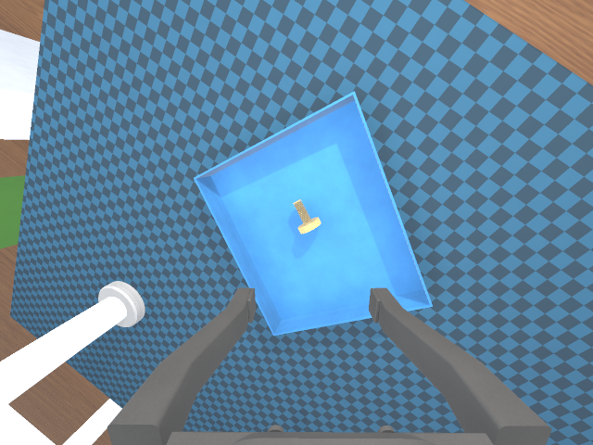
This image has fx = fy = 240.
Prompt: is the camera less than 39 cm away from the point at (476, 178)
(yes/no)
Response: yes

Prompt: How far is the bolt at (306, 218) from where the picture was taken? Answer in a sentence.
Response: The bolt at (306, 218) sits 29.2 cm from the camera.

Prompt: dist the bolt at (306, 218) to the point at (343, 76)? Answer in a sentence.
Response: Measured in 3D, the distance from the bolt at (306, 218) to the point at (343, 76) is 15.9 cm.

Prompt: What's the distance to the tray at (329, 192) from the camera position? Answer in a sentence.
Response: Looking through the camera, the tray at (329, 192) is about 29.5 cm away.

